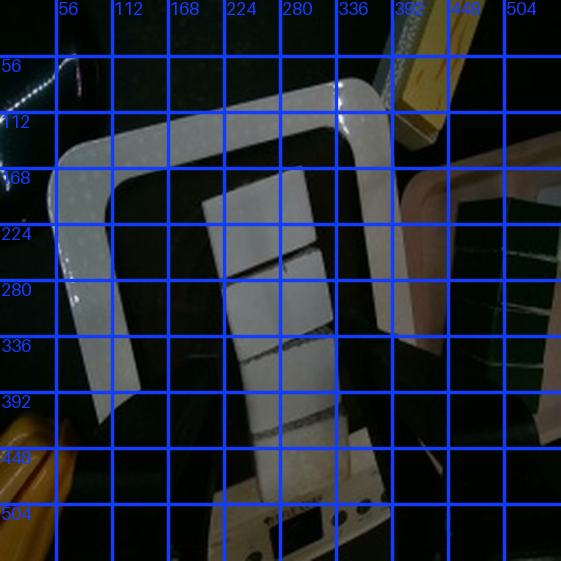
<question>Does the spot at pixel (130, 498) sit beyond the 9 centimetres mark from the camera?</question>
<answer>no</answer>
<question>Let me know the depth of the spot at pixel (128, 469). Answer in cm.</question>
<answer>6.9</answer>
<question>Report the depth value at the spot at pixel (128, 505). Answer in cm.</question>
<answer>6.8</answer>
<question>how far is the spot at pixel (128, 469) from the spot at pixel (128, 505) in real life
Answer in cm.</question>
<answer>0.5</answer>
